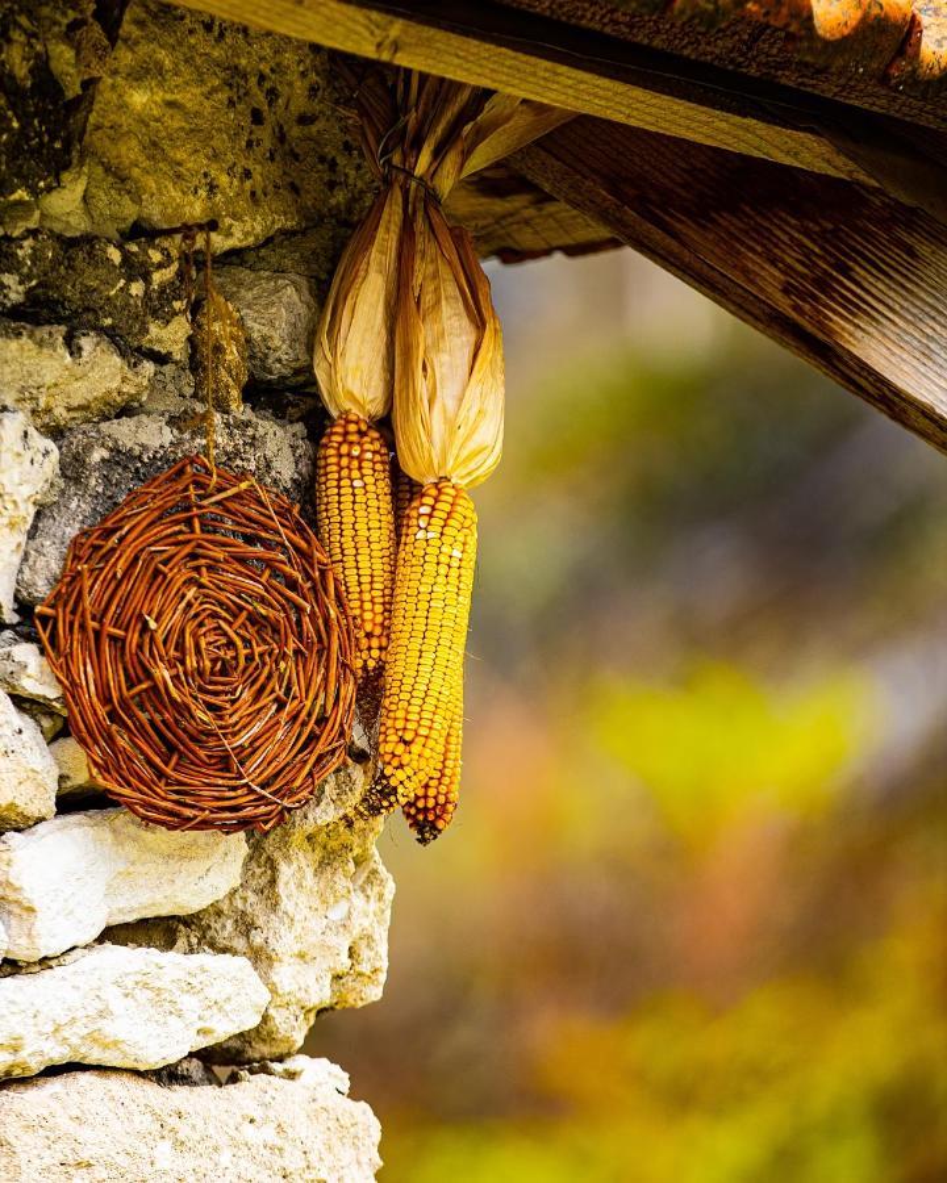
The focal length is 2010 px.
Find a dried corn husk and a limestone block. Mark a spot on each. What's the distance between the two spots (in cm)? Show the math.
Dried corn husk: pixel (425, 276), depth ≈ 115.9 cm
Limestone block: pixel (297, 922), depth ≈ 115.6 cm
Difference across the image ≈ 37.9 cm
Depth difference = 115.9 − 115.6 = 0.3 cm
Straight-line distance = √(difference across the image² + depth difference²) = √(37.9² + 0.3²) = 37.9 cm
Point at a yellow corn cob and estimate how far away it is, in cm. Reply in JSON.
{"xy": [425, 643], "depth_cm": 110.8}
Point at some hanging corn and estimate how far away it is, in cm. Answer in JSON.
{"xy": [437, 418], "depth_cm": 113.4}
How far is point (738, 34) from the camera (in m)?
0.970
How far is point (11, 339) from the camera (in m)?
1.064
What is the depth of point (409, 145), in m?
1.169
